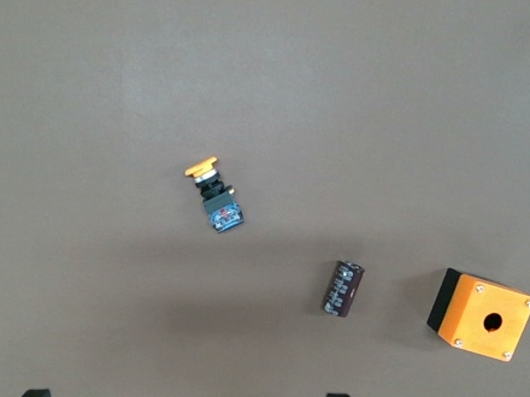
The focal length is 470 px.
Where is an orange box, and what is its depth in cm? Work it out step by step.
Position in the image: (478, 314)
Endpoints: (467, 350), (493, 281)
Size in the image = √((493 - 467)² + (350 - 281)²) = 74 px
Physical size ≈ 8.0 cm
Distance from the camera = focal length × physical size / size in the image = 470 × 8.0 / 74 = 50.8 cm
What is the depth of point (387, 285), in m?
0.561
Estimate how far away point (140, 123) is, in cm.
52.6
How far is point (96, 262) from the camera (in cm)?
55.5
